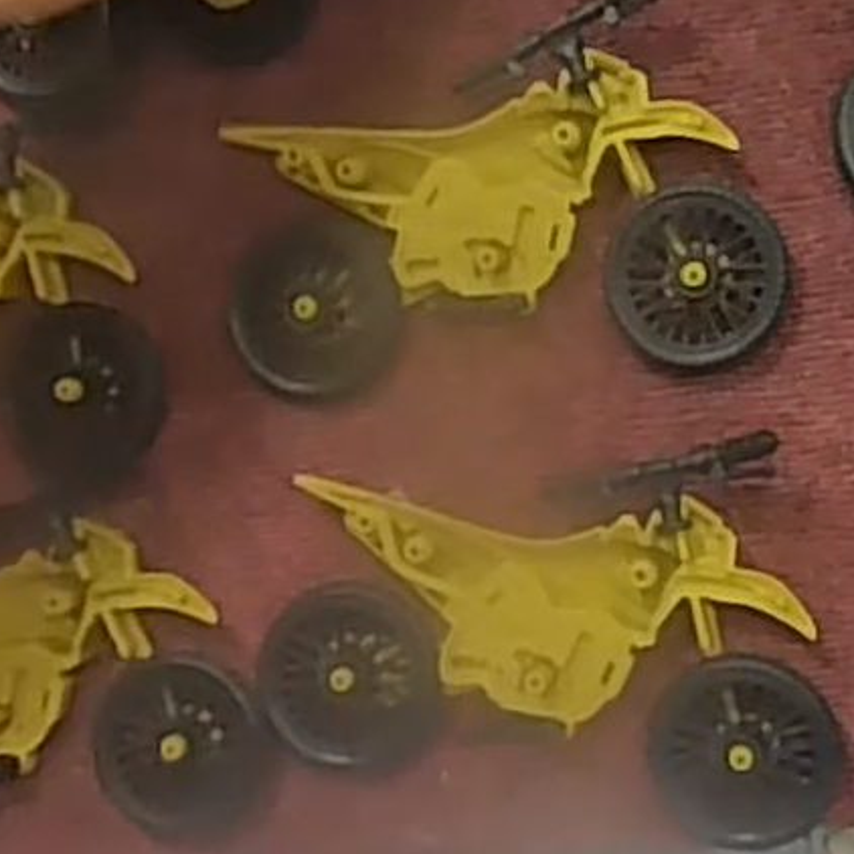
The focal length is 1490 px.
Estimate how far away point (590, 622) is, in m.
0.297
